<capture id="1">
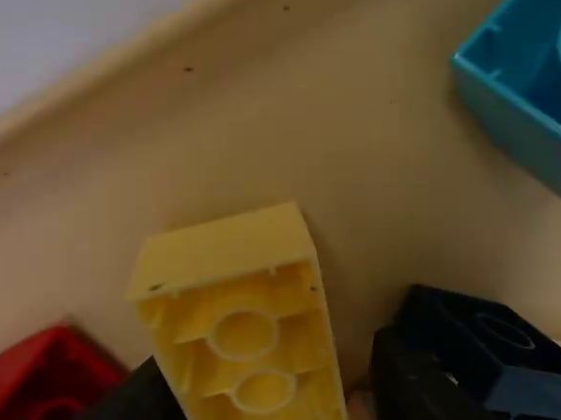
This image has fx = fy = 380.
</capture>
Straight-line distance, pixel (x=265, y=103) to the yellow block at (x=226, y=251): three centimetres.
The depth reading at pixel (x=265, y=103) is seven centimetres.
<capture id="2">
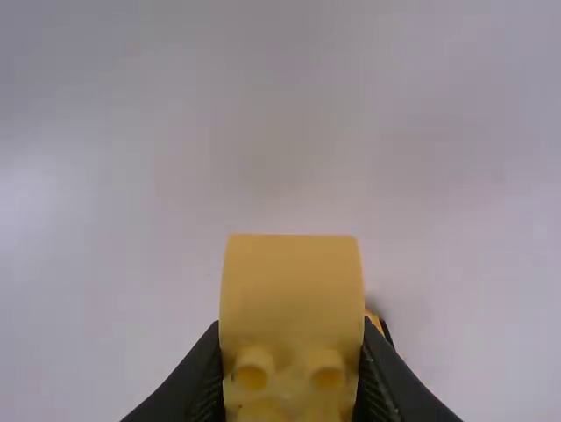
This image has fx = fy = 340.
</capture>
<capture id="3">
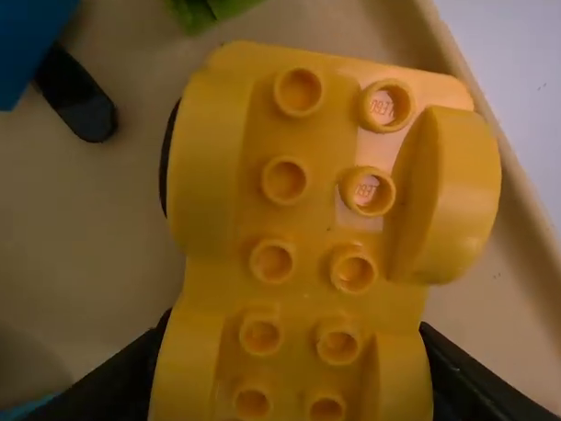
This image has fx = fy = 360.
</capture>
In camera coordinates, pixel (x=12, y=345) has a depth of ten centimetres.
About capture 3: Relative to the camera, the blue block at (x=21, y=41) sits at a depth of seven centimetres.
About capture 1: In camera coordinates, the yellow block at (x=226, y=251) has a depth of seven centimetres.
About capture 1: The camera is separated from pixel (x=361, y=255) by nine centimetres.
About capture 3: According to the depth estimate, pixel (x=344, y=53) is eight centimetres from the camera.
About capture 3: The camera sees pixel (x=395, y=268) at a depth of seven centimetres.
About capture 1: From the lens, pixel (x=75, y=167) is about seven centimetres away.
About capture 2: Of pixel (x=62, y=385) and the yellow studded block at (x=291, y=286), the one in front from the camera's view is the yellow studded block at (x=291, y=286).
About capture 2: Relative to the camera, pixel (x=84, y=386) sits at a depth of twenty centimetres.
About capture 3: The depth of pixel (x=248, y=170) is seven centimetres.
